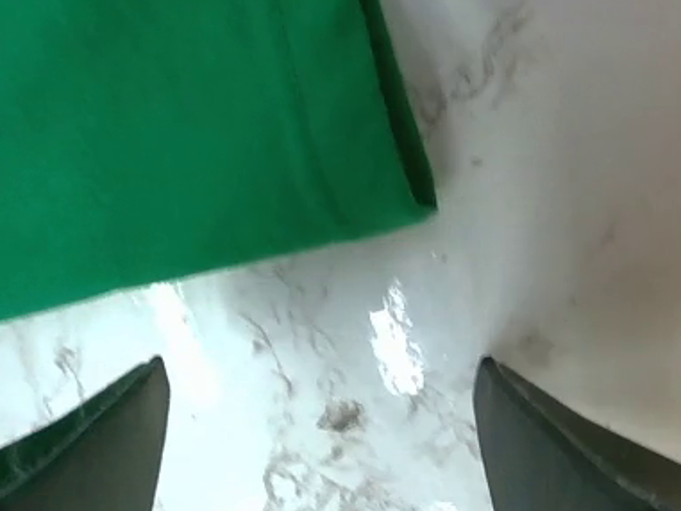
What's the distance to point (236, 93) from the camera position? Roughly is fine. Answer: 14 centimeters
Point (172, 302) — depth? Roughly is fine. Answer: 17 centimeters
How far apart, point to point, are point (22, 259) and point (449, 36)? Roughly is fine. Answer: 12 centimeters
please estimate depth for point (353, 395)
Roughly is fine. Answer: 16 centimeters
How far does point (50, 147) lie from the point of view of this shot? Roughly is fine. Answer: 16 centimeters
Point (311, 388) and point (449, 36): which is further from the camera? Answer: point (311, 388)
